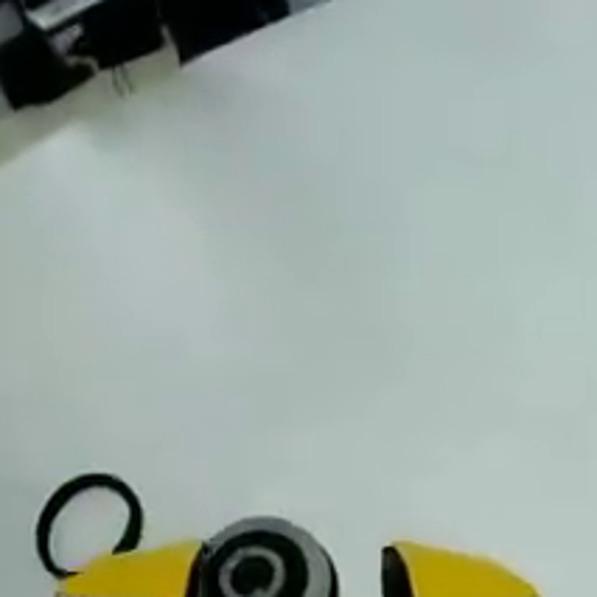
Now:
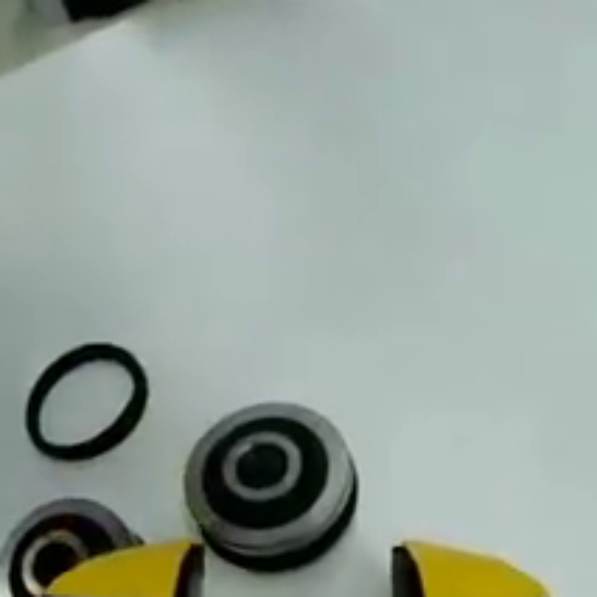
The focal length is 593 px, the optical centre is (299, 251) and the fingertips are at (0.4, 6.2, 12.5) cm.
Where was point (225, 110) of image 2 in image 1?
[176, 218]
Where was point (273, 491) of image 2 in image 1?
out of view
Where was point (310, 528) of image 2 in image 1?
out of view
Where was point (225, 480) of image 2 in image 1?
[222, 590]
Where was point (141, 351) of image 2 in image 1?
[129, 476]
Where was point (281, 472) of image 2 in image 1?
[269, 579]
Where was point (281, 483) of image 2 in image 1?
[269, 589]
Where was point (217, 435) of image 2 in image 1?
[210, 550]
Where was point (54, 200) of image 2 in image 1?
[27, 330]
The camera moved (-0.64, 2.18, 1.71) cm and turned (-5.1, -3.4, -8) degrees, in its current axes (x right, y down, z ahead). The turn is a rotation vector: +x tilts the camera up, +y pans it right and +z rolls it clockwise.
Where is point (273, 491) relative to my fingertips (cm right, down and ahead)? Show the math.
Same point in image 1: out of view, so can't triangulate
Depth ≈ 13.1 cm
Right of the camera ≈ -0.6 cm
Down from the camera ≈ 5.6 cm
From the fingertips = (right, down, depth) - fingertips = (-0.6, 5.6, 13.1) - (0.4, 6.2, 12.5) = (-1.0, -0.6, 0.6) cm
If I closed now, would that point be between the fingertips? maybe
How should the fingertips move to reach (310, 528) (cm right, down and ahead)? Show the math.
Same point in image 1: out of view, so can't triangulate
Depth ≈ 12.5 cm
Right of the camera ≈ 0.3 cm
Down from the camera ≈ 6.3 cm
From the fingertips = (right, down, depth) - fingertips = (0.3, 6.3, 12.5) - (0.4, 6.2, 12.5) = (-0.1, 0.1, 0.0) cm
If I closed now, would that point be between the fingertips? yes
